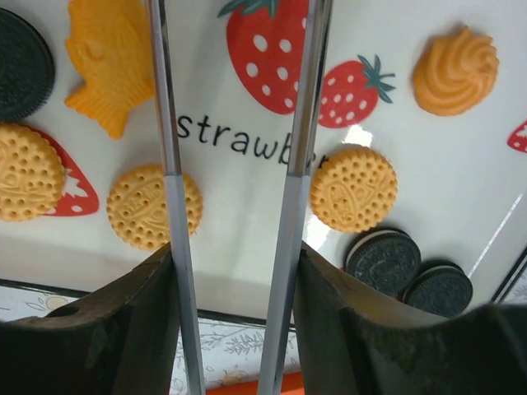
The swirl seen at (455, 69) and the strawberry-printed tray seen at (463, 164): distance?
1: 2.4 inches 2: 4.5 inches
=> 1
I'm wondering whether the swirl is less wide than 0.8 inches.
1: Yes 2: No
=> 2
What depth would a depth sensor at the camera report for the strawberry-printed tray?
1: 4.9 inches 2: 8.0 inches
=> 2
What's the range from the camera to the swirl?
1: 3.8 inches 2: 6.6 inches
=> 2
